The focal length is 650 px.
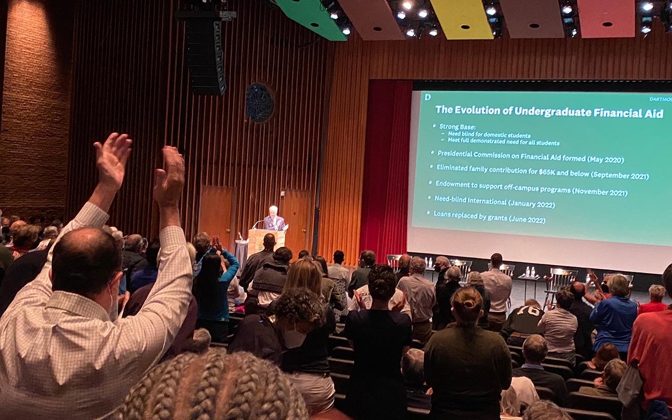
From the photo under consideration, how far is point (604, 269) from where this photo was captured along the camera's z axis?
449 inches

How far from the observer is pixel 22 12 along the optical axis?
436 inches

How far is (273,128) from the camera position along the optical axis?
508 inches

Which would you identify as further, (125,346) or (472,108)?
(472,108)

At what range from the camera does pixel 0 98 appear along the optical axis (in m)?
10.8

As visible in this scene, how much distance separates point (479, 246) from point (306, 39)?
5285mm

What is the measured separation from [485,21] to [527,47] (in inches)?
62.6

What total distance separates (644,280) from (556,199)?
230 cm

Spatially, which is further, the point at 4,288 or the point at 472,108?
the point at 472,108

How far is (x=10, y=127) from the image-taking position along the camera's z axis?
10992 millimetres

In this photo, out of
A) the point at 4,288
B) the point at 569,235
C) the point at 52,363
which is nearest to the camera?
the point at 52,363

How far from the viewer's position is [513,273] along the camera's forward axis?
483 inches

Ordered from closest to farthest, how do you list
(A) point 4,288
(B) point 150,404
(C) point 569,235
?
1. (B) point 150,404
2. (A) point 4,288
3. (C) point 569,235

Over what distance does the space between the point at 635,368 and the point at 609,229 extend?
8.41 meters

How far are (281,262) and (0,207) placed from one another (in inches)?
283

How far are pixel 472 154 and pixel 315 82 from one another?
349cm

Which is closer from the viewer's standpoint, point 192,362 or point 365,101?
point 192,362

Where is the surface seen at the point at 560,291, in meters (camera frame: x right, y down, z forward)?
(1.91, 0.70, 5.56)

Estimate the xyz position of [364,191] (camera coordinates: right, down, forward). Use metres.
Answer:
(0.56, -0.37, 13.05)

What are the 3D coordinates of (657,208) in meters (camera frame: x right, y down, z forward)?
(5.36, -0.02, 10.91)

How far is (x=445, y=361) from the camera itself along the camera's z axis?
9.95ft

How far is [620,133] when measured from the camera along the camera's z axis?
11055mm

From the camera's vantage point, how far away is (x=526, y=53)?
11.8 m
